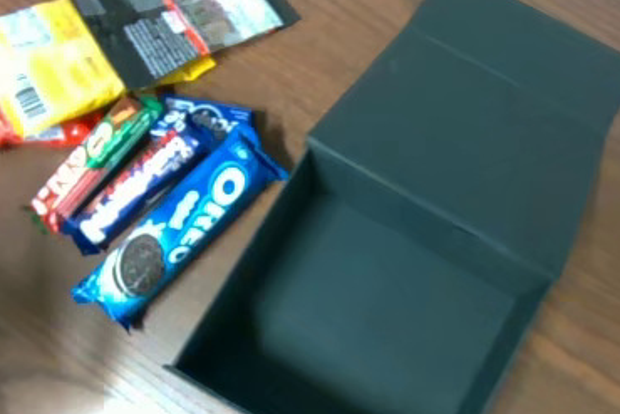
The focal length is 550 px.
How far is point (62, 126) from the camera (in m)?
0.435
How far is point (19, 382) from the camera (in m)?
0.426
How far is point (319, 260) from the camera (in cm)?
44.7
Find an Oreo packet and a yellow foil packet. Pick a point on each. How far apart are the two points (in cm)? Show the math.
Oreo packet: at (232, 175), depth ≈ 41.6 cm
Yellow foil packet: at (42, 66), depth ≈ 41.6 cm
Difference across the image ≈ 17.0 cm
Depth difference = 41.6 − 41.6 = 0.0 cm
Total distance = √(difference across the image² + depth difference²) = √(17.0² + 0.0²) = 17.0 cm
